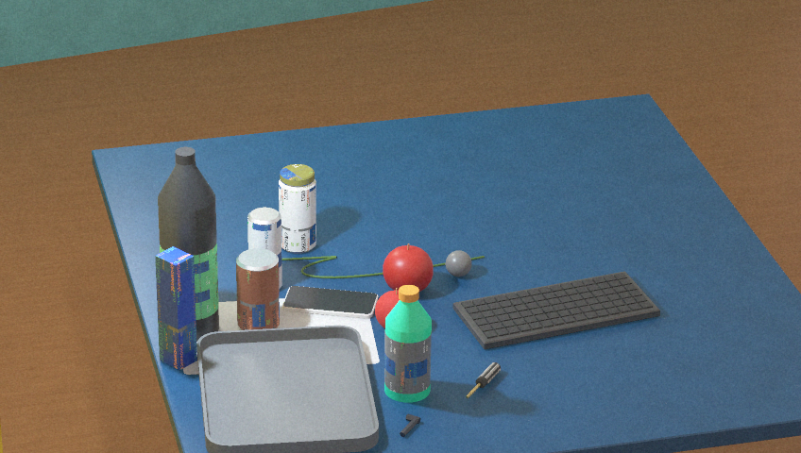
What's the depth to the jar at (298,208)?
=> 13.3 feet
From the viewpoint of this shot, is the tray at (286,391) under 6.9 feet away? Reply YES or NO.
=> NO
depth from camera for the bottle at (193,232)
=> 12.3 feet
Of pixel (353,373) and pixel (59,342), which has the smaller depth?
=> Pixel (353,373)
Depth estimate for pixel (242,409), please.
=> 12.1 feet
